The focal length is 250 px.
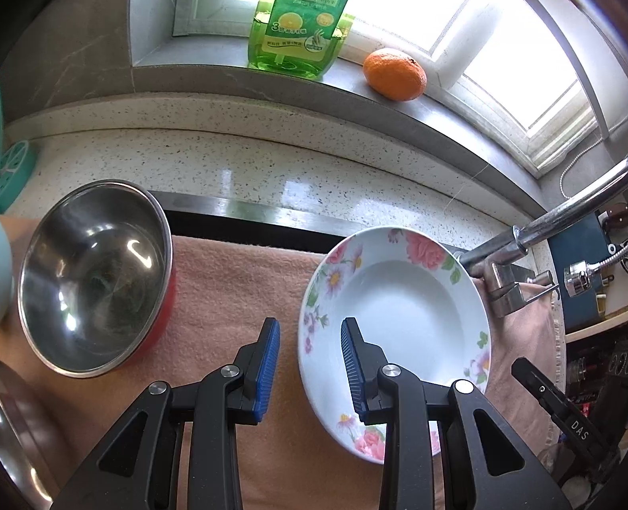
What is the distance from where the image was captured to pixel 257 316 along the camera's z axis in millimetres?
154

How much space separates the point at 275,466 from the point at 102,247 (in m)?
0.178

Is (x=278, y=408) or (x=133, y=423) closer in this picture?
(x=133, y=423)

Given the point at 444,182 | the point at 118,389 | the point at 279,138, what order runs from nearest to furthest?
1. the point at 118,389
2. the point at 279,138
3. the point at 444,182

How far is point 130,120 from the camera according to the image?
20.2 centimetres

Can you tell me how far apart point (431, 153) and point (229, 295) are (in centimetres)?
29.4

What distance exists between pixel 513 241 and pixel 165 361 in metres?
0.317

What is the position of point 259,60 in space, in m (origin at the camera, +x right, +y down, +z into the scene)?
(-0.053, -0.194, 0.183)

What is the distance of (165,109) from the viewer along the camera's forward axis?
20.3cm

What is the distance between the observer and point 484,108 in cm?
31.3

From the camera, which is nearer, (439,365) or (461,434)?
(461,434)

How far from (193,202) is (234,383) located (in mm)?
182

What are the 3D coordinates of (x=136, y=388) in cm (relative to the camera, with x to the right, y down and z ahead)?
(-11.1, 8.3, 10.6)

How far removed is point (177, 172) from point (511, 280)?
0.375 metres

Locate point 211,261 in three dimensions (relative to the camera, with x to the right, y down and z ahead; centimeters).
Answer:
(-7.0, 0.4, 15.7)

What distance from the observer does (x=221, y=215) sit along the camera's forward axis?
0.207m

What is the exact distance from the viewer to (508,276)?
20.7 centimetres

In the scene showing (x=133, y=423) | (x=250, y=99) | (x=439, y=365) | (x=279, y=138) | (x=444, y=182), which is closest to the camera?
(x=133, y=423)

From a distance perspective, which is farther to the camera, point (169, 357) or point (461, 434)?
point (169, 357)

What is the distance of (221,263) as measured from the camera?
0.159m

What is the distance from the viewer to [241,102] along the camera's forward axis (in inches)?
8.47

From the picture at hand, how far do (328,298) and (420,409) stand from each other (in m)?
0.099

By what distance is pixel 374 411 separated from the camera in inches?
2.52
